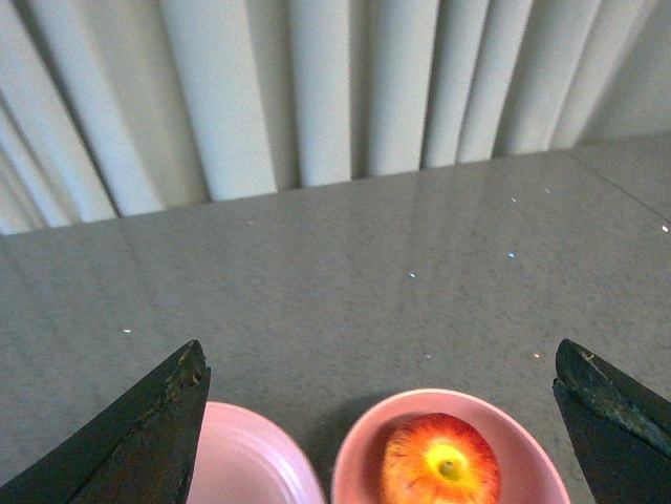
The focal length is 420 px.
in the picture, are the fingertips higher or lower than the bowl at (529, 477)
higher
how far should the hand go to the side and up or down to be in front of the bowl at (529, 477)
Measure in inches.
right by 4.4 in, down by 6.9 in
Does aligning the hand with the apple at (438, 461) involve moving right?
yes
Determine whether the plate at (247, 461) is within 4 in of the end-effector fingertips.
no
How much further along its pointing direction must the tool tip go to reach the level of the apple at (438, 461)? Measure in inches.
about 3.0 in
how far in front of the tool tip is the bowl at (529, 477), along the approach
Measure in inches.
about 3.0 in
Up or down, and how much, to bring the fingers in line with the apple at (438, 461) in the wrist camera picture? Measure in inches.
down by 6.2 in
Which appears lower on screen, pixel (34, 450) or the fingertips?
pixel (34, 450)
